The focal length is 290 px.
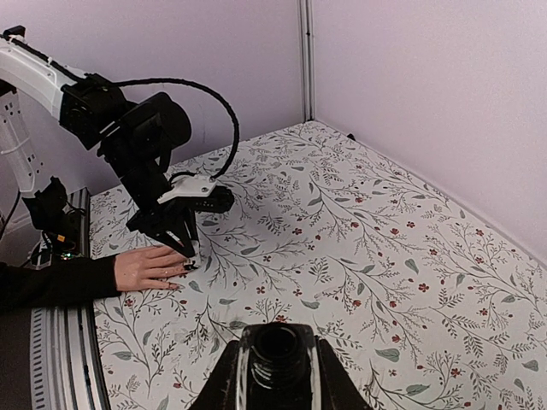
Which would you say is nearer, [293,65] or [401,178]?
[401,178]

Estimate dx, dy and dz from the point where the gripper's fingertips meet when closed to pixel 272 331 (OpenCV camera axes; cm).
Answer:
(-0.2, -1.9, -2.3)

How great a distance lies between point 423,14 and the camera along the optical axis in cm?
44.9

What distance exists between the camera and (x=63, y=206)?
1.561ft

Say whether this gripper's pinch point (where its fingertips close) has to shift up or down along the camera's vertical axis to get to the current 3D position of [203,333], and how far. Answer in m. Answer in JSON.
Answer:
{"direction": "down", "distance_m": 0.127}

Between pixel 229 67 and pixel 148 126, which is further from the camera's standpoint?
pixel 229 67

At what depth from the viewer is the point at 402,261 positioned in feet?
1.428

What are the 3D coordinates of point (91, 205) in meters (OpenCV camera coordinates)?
(-0.455, 0.005, 0.630)

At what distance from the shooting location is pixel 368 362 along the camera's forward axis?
314 mm

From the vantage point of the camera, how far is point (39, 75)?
273 mm

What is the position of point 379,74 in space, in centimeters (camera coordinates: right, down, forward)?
(25.2, -31.1, 62.7)

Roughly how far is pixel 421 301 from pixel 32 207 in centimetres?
69.3

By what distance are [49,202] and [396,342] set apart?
625 mm

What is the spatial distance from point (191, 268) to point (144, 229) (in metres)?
0.120

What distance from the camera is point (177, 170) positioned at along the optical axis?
28.24 inches

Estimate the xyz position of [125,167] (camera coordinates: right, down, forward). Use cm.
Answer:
(-19.4, -4.6, 34.3)

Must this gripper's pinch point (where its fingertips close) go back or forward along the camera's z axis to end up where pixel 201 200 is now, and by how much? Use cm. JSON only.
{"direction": "forward", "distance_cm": 25.9}

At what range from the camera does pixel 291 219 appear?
1.760 feet

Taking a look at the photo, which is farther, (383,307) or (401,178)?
(401,178)

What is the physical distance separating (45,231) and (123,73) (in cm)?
41.8

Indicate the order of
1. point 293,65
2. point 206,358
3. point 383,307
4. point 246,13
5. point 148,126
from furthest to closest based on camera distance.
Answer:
1. point 293,65
2. point 246,13
3. point 383,307
4. point 206,358
5. point 148,126

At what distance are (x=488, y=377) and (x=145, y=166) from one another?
1.742ft

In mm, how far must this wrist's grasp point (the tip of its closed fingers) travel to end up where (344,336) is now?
296

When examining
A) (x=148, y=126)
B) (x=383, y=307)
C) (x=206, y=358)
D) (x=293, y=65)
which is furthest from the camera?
(x=293, y=65)

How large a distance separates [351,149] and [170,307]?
572 millimetres

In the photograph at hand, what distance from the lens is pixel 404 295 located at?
1.262ft

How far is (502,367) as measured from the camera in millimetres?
263
